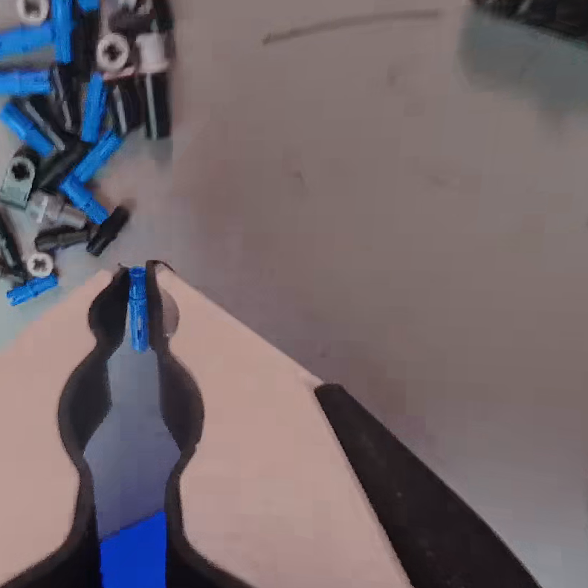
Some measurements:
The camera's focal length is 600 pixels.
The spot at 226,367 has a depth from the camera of 4 in.
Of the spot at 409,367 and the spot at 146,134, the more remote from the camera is the spot at 409,367.
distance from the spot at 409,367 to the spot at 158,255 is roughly 4 in
